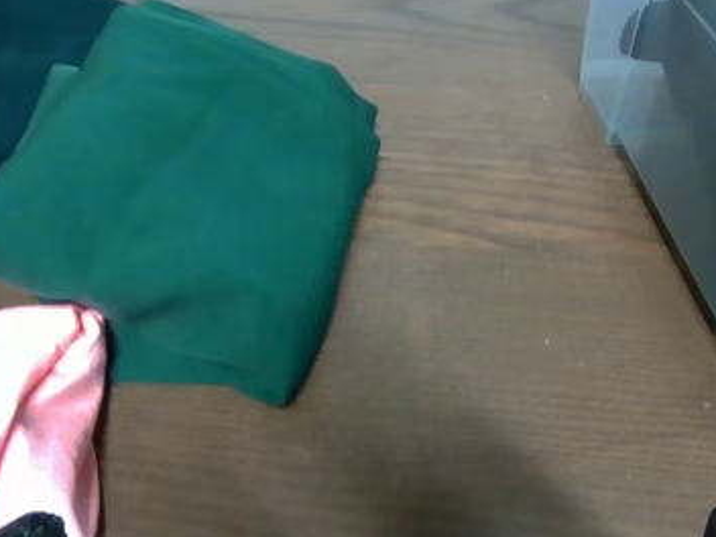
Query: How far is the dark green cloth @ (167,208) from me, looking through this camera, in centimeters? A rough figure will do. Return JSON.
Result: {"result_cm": 24}
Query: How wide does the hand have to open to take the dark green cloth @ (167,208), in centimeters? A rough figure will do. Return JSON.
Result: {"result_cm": 12}
